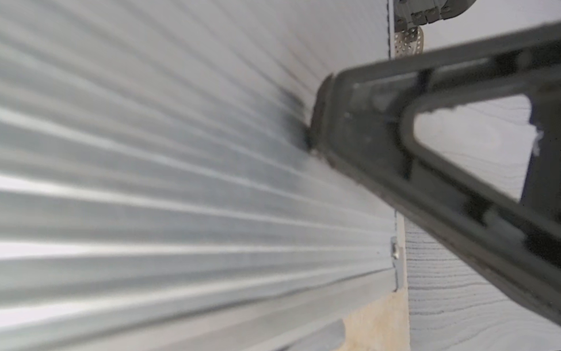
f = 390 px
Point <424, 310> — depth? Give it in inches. approx. 21.3 in
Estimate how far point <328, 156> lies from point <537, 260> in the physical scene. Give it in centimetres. approx. 3.6 cm
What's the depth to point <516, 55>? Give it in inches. approx. 2.8 in
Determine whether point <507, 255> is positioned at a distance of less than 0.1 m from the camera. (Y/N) Y
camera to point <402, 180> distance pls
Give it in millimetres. approx. 72 mm
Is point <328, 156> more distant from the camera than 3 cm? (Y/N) Y
